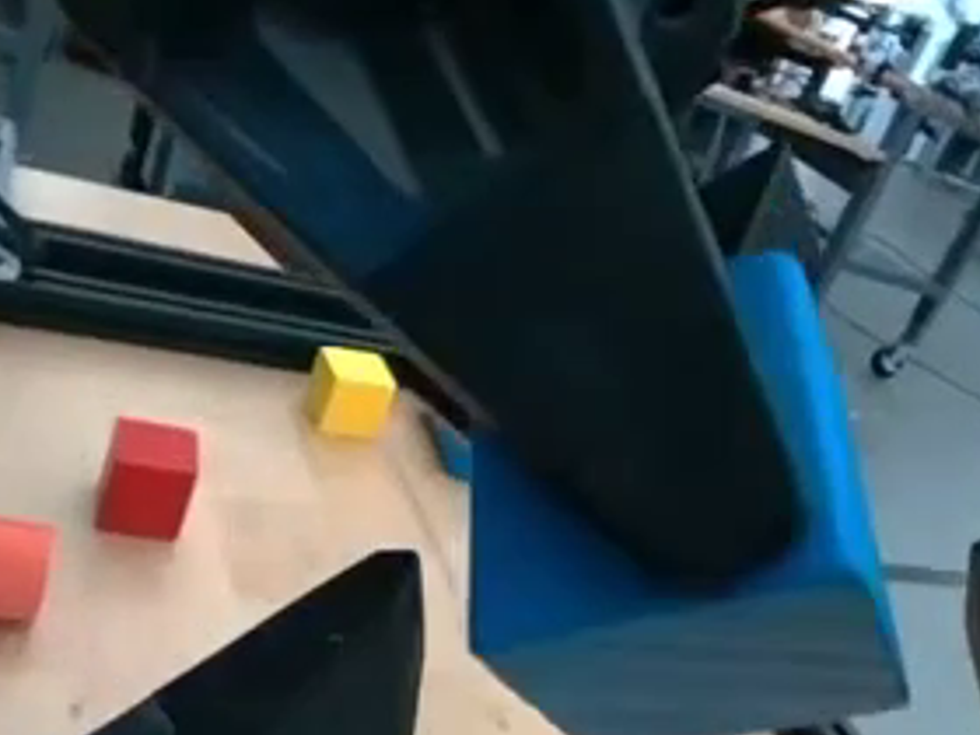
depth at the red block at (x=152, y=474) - 15.4 inches
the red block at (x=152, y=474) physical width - 1.2 inches
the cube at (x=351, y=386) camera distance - 19.9 inches
